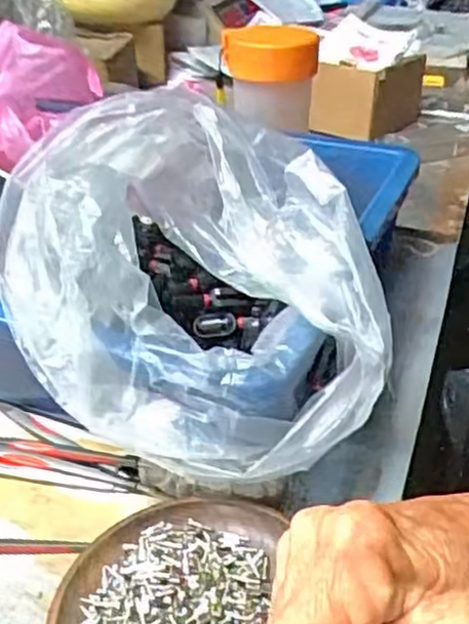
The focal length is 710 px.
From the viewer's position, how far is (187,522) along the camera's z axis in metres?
0.30

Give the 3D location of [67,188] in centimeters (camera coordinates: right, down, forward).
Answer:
(-7.4, -5.4, 32.4)

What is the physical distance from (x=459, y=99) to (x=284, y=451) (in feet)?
2.33

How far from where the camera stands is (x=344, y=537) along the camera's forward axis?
18.6cm

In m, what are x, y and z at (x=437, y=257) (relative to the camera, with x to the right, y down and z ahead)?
(0.148, -0.039, 0.527)

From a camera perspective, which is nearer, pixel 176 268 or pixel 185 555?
pixel 185 555

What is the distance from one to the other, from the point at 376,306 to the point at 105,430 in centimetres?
13.4

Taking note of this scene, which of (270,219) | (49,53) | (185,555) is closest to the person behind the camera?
(185,555)

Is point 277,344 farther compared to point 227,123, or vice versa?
point 227,123

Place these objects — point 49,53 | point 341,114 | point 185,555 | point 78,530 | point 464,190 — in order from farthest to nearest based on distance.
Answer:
point 341,114
point 464,190
point 49,53
point 78,530
point 185,555

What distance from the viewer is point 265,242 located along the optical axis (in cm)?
36.3

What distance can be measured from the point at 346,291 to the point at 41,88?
33.0 centimetres

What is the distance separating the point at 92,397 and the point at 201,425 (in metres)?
0.05

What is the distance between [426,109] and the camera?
84.3 cm

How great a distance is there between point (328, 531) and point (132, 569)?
120mm

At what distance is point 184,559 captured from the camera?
0.933 ft

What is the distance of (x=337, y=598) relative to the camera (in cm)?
18.1

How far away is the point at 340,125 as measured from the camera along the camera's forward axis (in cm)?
75.1

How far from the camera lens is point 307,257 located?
356 mm

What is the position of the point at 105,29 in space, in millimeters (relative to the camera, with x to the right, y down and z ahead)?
(-150, -326, 868)

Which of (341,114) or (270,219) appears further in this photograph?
(341,114)

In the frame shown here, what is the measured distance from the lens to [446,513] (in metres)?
0.21

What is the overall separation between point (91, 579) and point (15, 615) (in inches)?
1.41
